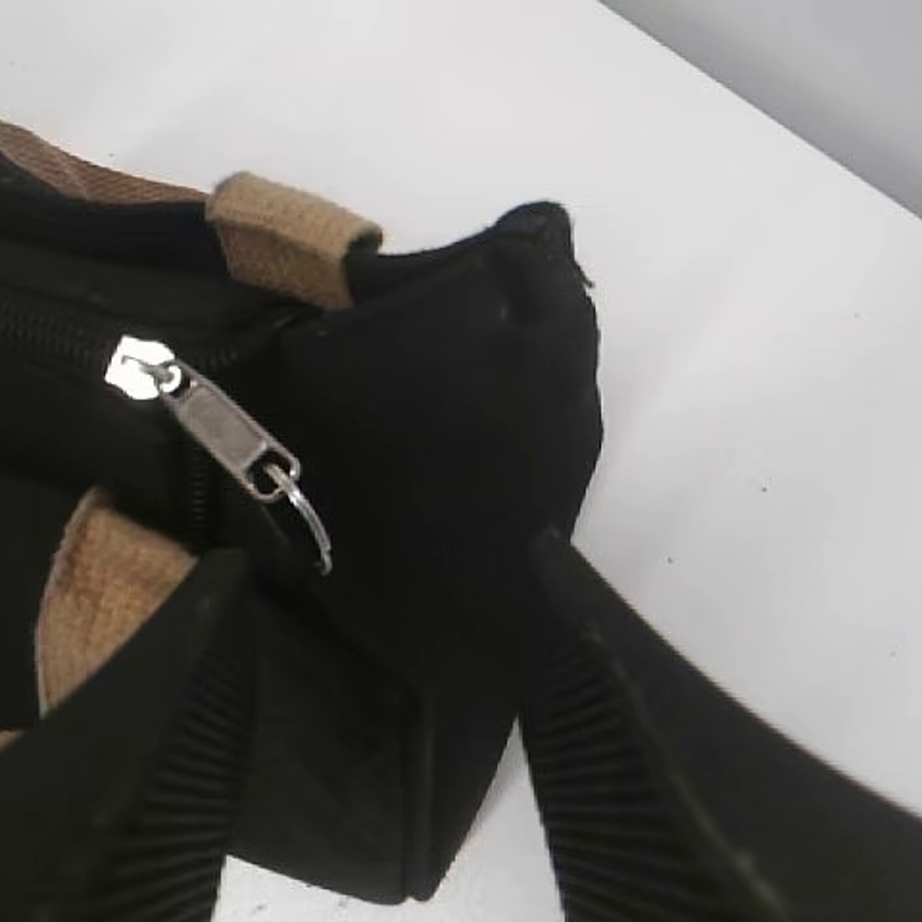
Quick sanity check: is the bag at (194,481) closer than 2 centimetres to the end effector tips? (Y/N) N.
